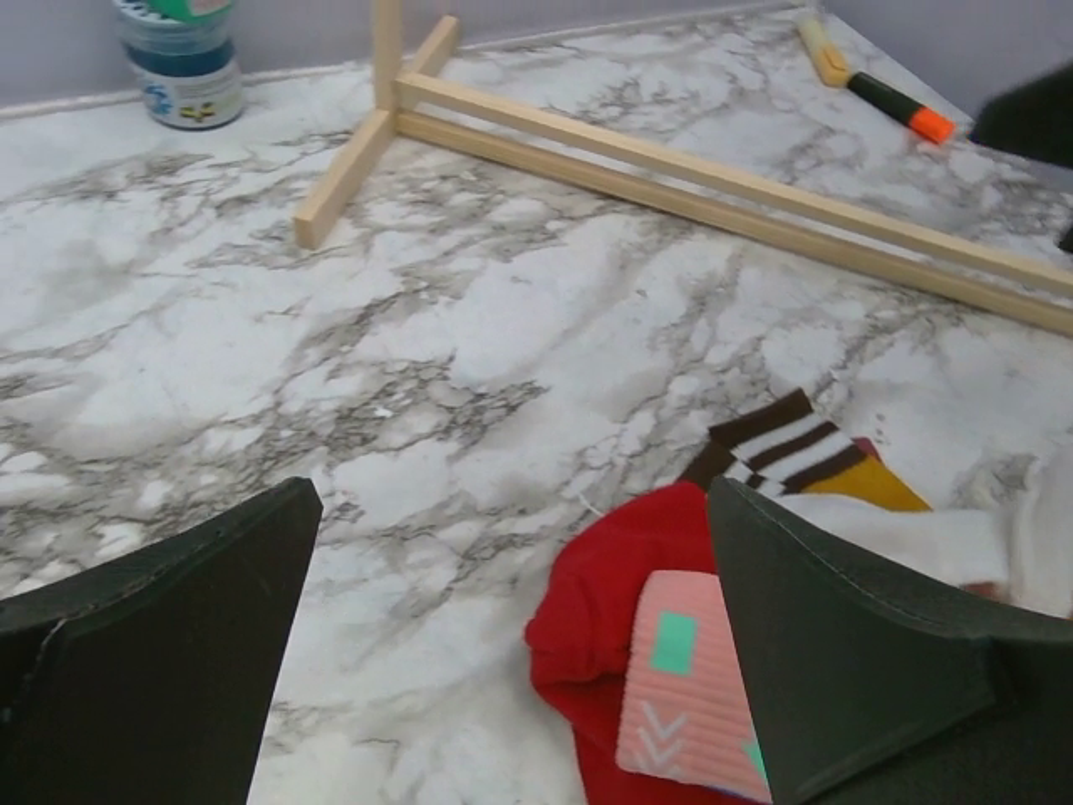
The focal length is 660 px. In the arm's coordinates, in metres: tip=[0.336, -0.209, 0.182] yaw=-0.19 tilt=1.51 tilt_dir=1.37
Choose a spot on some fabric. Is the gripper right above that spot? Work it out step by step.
Fabric: at (688, 721)
Going straight down, the gripper lands at: (462, 679)
Error right in the picture ≈ 0.077 m
Error up in the picture ≈ -0.026 m
Picture right, in the arm's axes = (cos(yaw), sin(yaw)) = (cos(-0.19), sin(-0.19)) = (0.982, -0.189)
Picture up, in the arm's axes = (-sin(yaw), cos(yaw)) = (0.189, 0.982)
Move = error right × picture right + error up × picture up = 0.077 × (0.982, -0.189) + (-0.026) × (0.189, 0.982) = (0.071, -0.040) m
New position = tip + move = (0.336, -0.209) + (0.071, -0.040) = (0.407, -0.249) m
Distance to move = √(0.071² + (-0.040)²) = 0.081 m
Lined up (within 0.02 m)? 0.081 ≥ 0.02, so no
